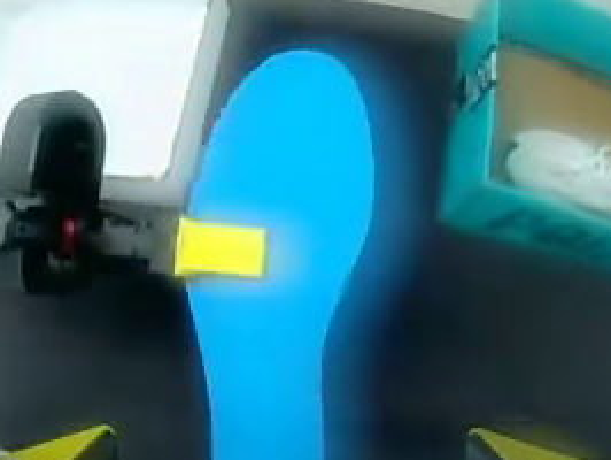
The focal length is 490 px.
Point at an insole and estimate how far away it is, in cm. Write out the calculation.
Position in the image: (290, 152)
Edges: (191, 281), (336, 306)
Size in pixels = √((336 - 191)² + (306 - 281)²) = 147 px
Real size ≈ 7.1 cm
Distance from the camera = focal length · real size / size in pixels = 490 · 7.1 / 147 = 23.7 cm
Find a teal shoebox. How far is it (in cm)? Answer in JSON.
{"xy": [545, 60], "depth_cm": 59.5}
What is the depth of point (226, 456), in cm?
23.3
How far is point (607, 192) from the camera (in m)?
0.485
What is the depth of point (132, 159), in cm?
54.8
